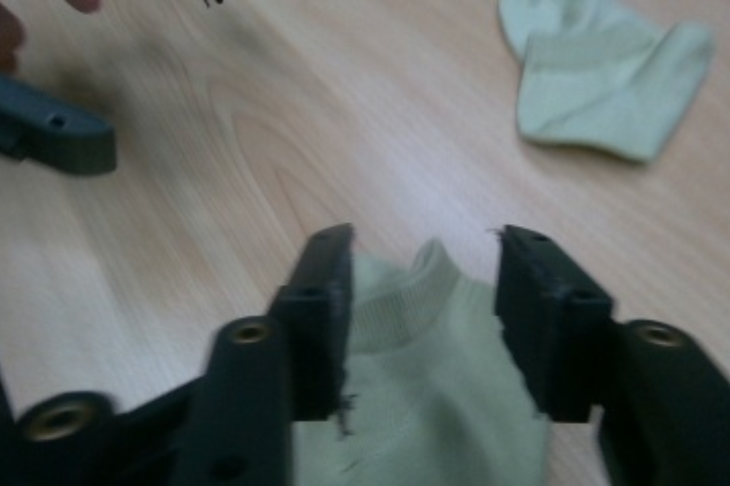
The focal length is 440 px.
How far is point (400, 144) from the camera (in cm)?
20.2
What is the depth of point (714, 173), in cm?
19.5
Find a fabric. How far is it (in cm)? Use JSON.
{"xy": [447, 430], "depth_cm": 14.6}
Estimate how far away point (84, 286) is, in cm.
17.1
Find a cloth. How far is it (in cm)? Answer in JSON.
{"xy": [615, 73], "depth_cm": 21.9}
